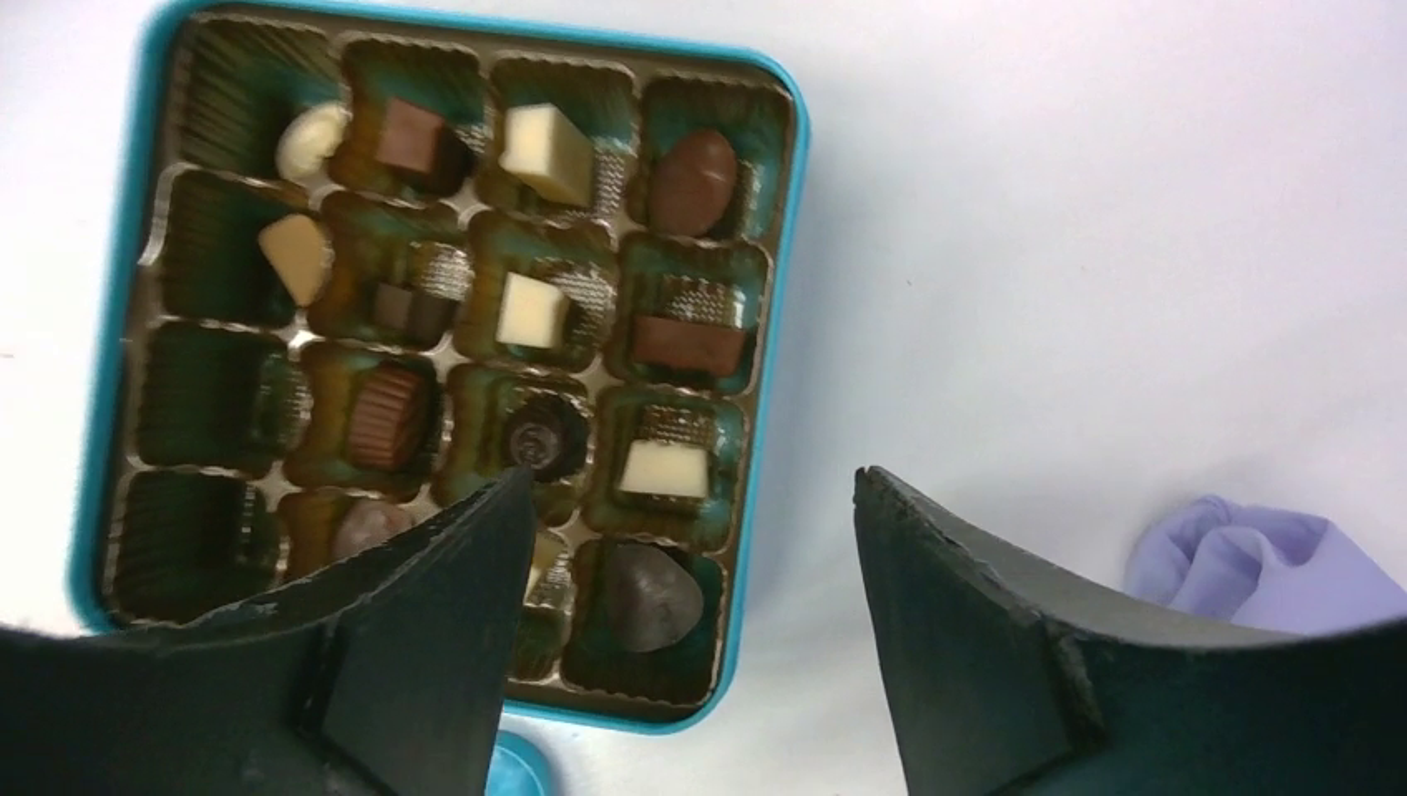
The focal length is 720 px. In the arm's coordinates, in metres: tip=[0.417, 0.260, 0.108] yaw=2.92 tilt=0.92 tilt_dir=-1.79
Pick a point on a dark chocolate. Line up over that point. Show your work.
Dark chocolate: at (671, 344)
Where the gripper would land: (696, 462)
Offset right in the image ~ -0.007 m
Offset up in the image ~ 0.035 m
Image right, in the arm's axes = (cos(yaw), sin(yaw)) = (cos(2.92), sin(2.92)) = (-0.976, 0.220)
Image up, in the arm's axes = (-sin(yaw), cos(yaw)) = (-0.220, -0.976)
Move = offset right * image right + offset up * image up = -0.007 * (-0.976, 0.220) + 0.035 * (-0.220, -0.976) = (-0.001, -0.036) m
New position = tip + move = (0.417, 0.260) + (-0.001, -0.036) = (0.416, 0.224) m
Length of the move = sqrt((-0.001)**2 + (-0.036)**2) = 0.036 m
Lined up before the move (within 0.02 m)? 0.036 >= 0.02, so no
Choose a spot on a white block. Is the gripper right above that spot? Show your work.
White block: at (550, 156)
Where the gripper would land: (696, 462)
Offset right in the image ~ -0.042 m
Offset up in the image ~ 0.089 m
Image right, in the arm's axes = (cos(yaw), sin(yaw)) = (cos(2.92), sin(2.92)) = (-0.976, 0.220)
Image up, in the arm's axes = (-sin(yaw), cos(yaw)) = (-0.220, -0.976)
Move = offset right * image right + offset up * image up = -0.042 * (-0.976, 0.220) + 0.089 * (-0.220, -0.976) = (0.021, -0.096) m
New position = tip + move = (0.417, 0.260) + (0.021, -0.096) = (0.438, 0.164) m
Length of the move = sqrt(0.021**2 + (-0.096)**2) = 0.098 m
Lined up (within 0.02 m)? 0.098 >= 0.02, so no
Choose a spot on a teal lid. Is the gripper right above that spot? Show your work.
Teal lid: at (520, 758)
Where the gripper would land: (696, 462)
Offset right in the image ~ -0.061 m
Offset up in the image ~ -0.102 m
Image right, in the arm's axes = (cos(yaw), sin(yaw)) = (cos(2.92), sin(2.92)) = (-0.976, 0.220)
Image up, in the arm's axes = (-sin(yaw), cos(yaw)) = (-0.220, -0.976)
Move = offset right * image right + offset up * image up = -0.061 * (-0.976, 0.220) + (-0.102) * (-0.220, -0.976) = (0.082, 0.086) m
New position = tip + move = (0.417, 0.260) + (0.082, 0.086) = (0.499, 0.346) m
Length of the move = sqrt(0.082**2 + 0.086**2) = 0.119 m
Lined up (within 0.02 m)? 0.119 >= 0.02, so no
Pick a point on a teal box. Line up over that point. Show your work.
Teal box: at (226, 481)
Where the gripper would land: (696, 462)
Offset right in the image ~ -0.141 m
Offset up in the image ~ -0.005 m
Image right, in the arm's axes = (cos(yaw), sin(yaw)) = (cos(2.92), sin(2.92)) = (-0.976, 0.220)
Image up, in the arm's axes = (-sin(yaw), cos(yaw)) = (-0.220, -0.976)
Move = offset right * image right + offset up * image up = -0.141 * (-0.976, 0.220) + (-0.005) * (-0.220, -0.976) = (0.139, -0.026) m
New position = tip + move = (0.417, 0.260) + (0.139, -0.026) = (0.556, 0.234) m
Length of the move = sqrt(0.139**2 + (-0.026)**2) = 0.141 m
Lined up before the move (within 0.02 m)? 0.141 >= 0.02, so no
